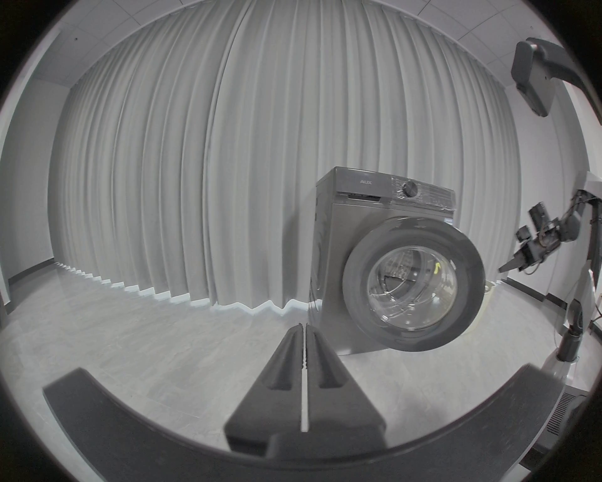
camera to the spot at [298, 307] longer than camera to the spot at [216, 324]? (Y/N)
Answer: Y.
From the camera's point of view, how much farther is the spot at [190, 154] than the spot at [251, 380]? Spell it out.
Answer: Two hundred sixty-one millimetres.
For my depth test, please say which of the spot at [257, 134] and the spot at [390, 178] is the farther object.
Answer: The spot at [257, 134].
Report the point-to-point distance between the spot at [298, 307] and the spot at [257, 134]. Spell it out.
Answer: One thousand one hundred thirty-five millimetres.
